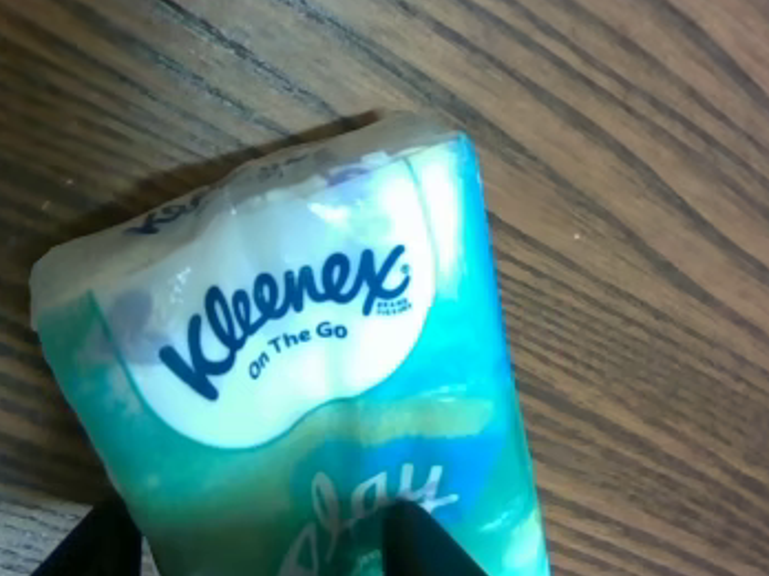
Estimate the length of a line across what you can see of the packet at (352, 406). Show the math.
Real size ≈ 5.2 cm
Endpoints: (117, 489), (507, 352)
Apparent size = √((507 − 117)² + (489 − 352)²) = 413 px
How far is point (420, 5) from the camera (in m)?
0.098
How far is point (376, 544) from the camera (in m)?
0.090
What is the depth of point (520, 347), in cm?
11.8
